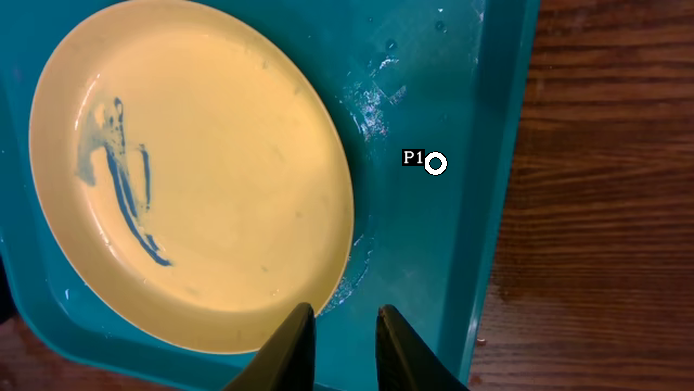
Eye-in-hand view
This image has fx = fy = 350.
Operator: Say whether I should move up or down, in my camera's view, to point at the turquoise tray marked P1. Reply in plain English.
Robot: From the wrist cam's viewpoint, getting the tool on the turquoise tray marked P1 means going up.
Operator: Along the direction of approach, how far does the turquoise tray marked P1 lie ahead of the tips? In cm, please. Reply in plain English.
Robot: In the pointing direction, the distance still to close between the jaws and the turquoise tray marked P1 is 8.5 cm.
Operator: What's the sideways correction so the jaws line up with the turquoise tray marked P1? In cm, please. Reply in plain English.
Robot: Laterally, the turquoise tray marked P1 lies away from the gripper tips by 4.2 cm right.
